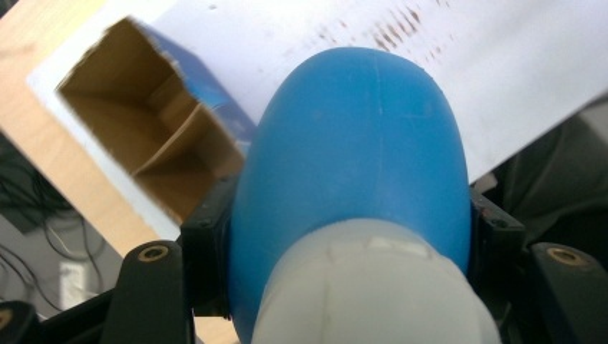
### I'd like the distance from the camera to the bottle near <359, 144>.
0.071 m

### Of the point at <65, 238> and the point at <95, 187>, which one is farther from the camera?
The point at <65, 238>

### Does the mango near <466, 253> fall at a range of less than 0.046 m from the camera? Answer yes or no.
Not found

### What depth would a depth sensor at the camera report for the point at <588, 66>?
0.420 m

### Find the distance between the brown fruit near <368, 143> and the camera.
Not in the image

